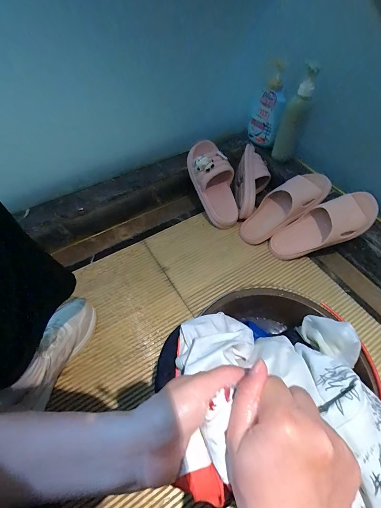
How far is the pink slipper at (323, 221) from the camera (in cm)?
64.3
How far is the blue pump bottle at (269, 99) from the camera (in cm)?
73.8
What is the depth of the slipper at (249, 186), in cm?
77.0
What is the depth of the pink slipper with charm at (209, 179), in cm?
71.9
